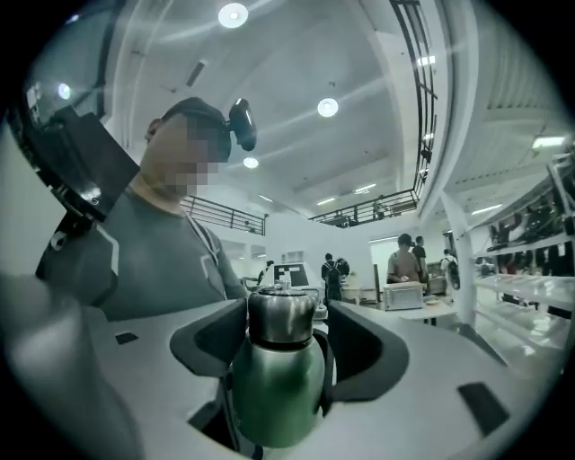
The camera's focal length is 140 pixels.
Measured from the camera, is pixel x=354, y=187 farther than pixel x=314, y=158? True or false? true
Measured from the camera, is pixel x=374, y=164 farther than pixel x=314, y=255? True or false? true
Measured from the camera, is pixel x=349, y=265 farther than pixel x=252, y=228? True or false? false
what is distance of pixel x=241, y=216 to the camera
Answer in m. 6.11m
What is the distance between pixel x=374, y=164 and pixel x=314, y=158, measured point to point? Answer in m. 2.73m
What distance is there between pixel x=349, y=265 and pixel x=354, y=187? Answer in m. 4.91m
